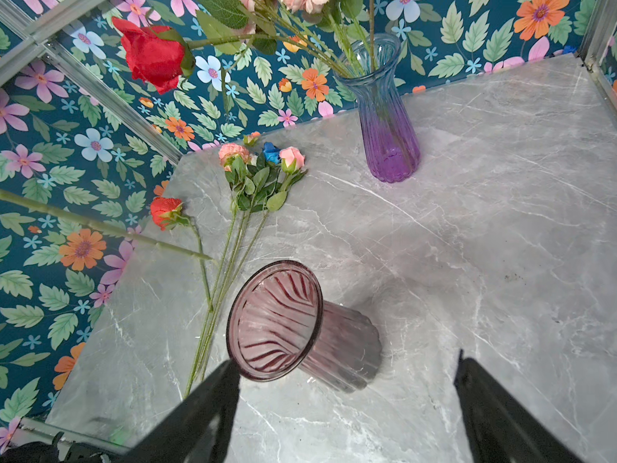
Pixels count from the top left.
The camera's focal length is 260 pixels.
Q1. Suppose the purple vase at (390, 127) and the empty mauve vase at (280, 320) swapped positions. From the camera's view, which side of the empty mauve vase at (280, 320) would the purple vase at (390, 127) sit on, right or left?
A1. left

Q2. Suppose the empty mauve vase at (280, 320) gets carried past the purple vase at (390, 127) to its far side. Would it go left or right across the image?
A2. right

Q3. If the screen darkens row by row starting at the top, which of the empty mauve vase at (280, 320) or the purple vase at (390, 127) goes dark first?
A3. the purple vase

